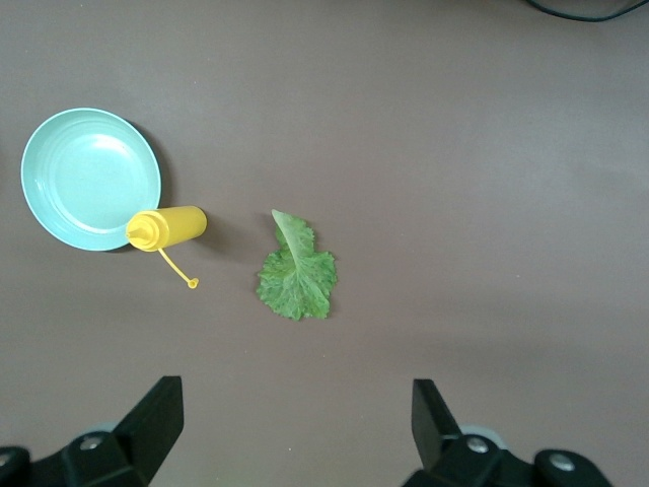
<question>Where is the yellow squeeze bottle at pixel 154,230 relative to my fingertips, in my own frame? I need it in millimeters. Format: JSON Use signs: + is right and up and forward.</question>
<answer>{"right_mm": -177, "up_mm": 44, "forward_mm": 276}</answer>
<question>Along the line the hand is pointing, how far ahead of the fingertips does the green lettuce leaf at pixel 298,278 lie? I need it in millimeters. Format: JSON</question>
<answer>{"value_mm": 403}</answer>
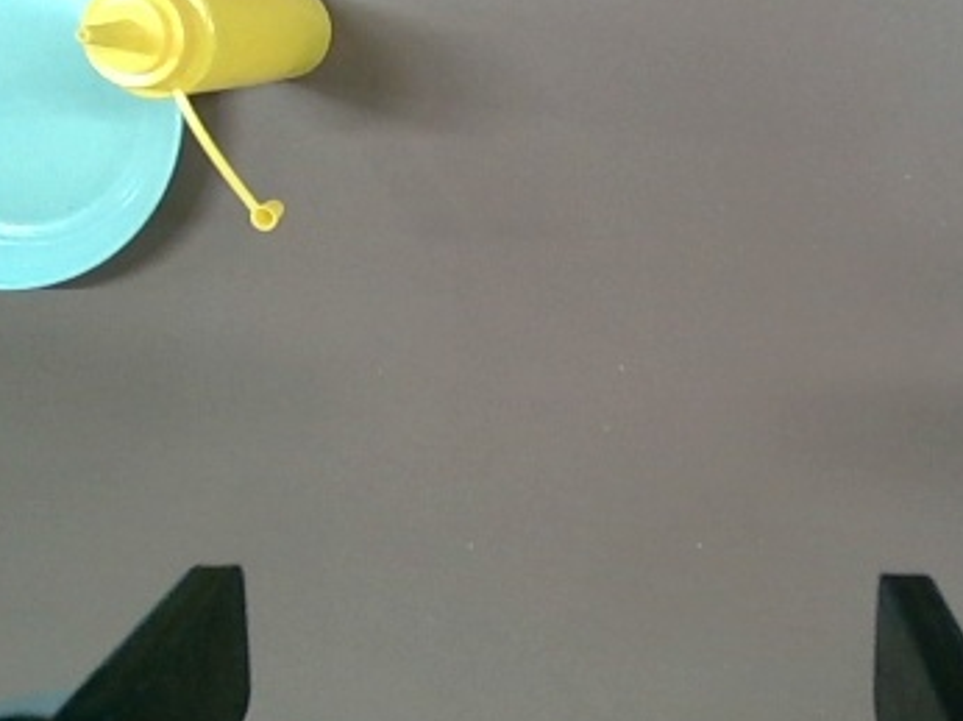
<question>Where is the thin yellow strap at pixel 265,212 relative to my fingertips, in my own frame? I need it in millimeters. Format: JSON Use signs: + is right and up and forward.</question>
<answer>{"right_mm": -129, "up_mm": 28, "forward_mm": 251}</answer>
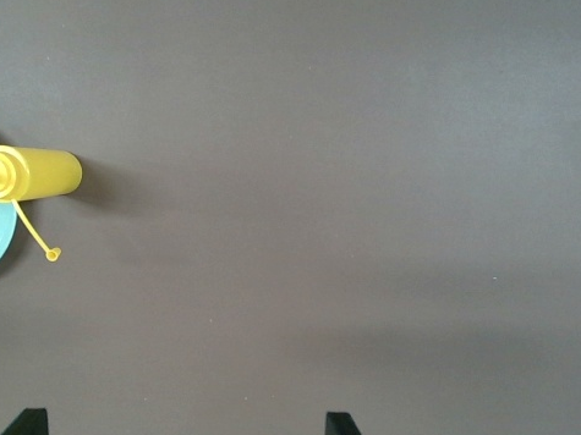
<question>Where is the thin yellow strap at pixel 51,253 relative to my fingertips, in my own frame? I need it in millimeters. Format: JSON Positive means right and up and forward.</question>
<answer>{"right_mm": -137, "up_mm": 27, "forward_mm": 259}</answer>
